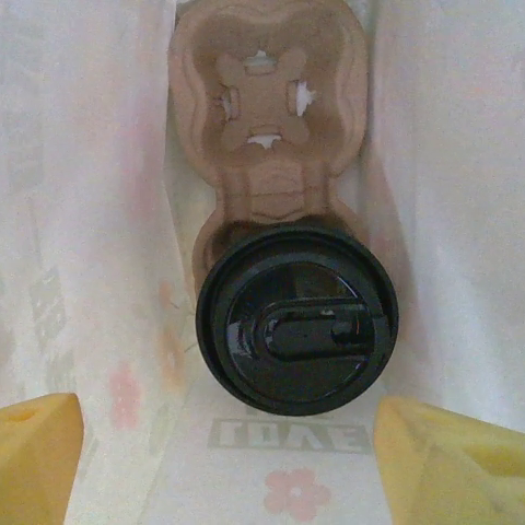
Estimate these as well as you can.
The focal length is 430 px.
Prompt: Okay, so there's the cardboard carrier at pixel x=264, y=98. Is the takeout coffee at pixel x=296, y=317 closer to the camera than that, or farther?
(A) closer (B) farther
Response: A

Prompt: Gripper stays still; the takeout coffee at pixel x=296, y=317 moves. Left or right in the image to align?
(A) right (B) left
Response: B

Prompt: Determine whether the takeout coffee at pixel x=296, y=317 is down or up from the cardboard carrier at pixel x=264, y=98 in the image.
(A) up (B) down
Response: B

